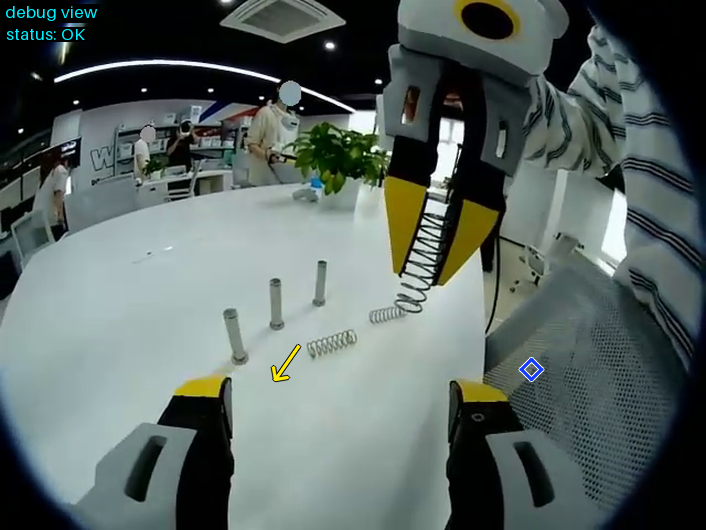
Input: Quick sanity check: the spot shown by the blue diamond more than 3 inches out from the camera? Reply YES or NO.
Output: YES
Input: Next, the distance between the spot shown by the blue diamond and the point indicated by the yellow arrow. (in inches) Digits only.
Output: 10.8
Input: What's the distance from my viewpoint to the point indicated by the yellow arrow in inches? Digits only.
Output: 7.4
